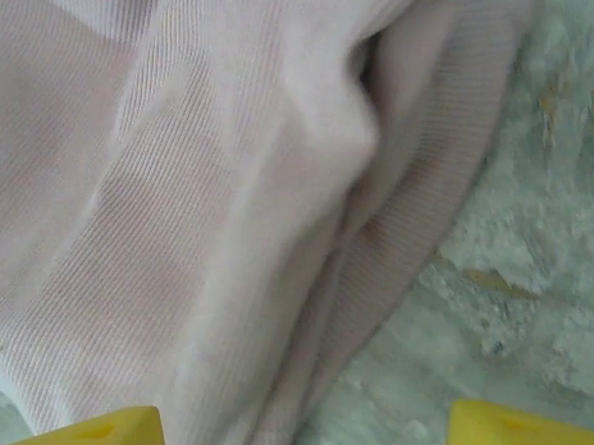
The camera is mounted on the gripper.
### Tell me how far into the scene the surface at (581, 166) sits, measured from the camera. Roughly is fine.
Roughly 12 cm

### Measured from the camera, is the surface at (113, 143) farther than the surface at (216, 143)? Reply YES or NO.
YES

### Which sits in front relative to the camera, the surface at (28, 28) or the surface at (272, 310)?
The surface at (272, 310)

### Who is nearer to the camera, the surface at (179, 88) or the surface at (446, 45)?
The surface at (446, 45)

### Could you work out the distance between the surface at (581, 166) and the surface at (179, 88)? Roughly is fine.
Roughly 12 cm

### Distance of the surface at (272, 310) relative to the surface at (446, 45)? Roughly is fine.
Roughly 8 cm

### Please compute the straight-line distance between the surface at (216, 143) and the surface at (28, 28). Roughly is fine.
Roughly 10 cm

